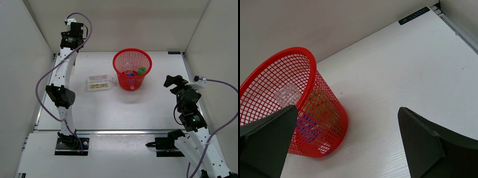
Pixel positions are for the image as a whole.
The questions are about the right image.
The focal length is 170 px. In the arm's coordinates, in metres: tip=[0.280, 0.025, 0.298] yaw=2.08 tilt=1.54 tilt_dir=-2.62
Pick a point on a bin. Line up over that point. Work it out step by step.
Bin: pixel (270, 99)
Where the gripper would land: (416, 176)
Offset right in the image ≈ -0.340 m
Offset up in the image ≈ 0.211 m
Image right, in the arm's axes = (cos(yaw), sin(yaw)) = (cos(2.08), sin(2.08)) = (-0.487, 0.873)
Image up, in the arm's axes = (-sin(yaw), cos(yaw)) = (-0.873, -0.487)
Move = offset right * image right + offset up * image up = -0.340 * (-0.487, 0.873) + 0.211 * (-0.873, -0.487) = (-0.019, -0.400) m
New position = tip + move = (0.280, 0.025) + (-0.019, -0.400) = (0.261, -0.375) m
Length of the move = sqrt((-0.019)^2 + (-0.400)^2) = 0.400 m
Already lined up (within 0.02 m)? 0.400 >= 0.02, so no
